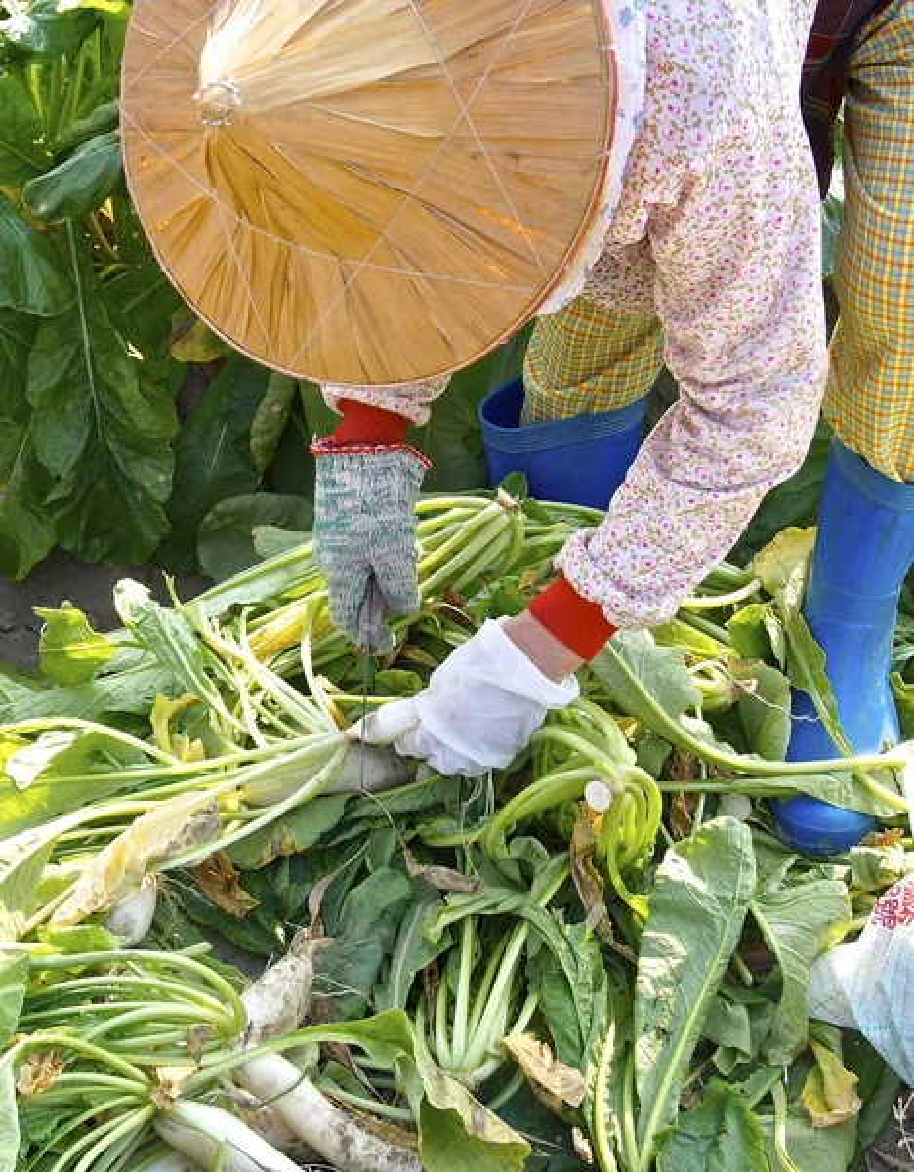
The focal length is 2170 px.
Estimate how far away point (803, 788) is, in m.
2.02
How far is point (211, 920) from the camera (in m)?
2.00
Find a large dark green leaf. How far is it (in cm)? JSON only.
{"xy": [100, 432], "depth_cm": 255.9}
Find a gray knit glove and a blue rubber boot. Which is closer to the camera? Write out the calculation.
Gray knit glove: pixel (368, 532), depth ≈ 192.9 cm
Blue rubber boot: pixel (561, 448), depth ≈ 226.5 cm
Comparison: 192.9 < 226.5
Answer: gray knit glove
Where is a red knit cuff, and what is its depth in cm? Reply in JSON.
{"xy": [573, 620], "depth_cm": 186.5}
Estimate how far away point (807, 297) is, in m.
1.71
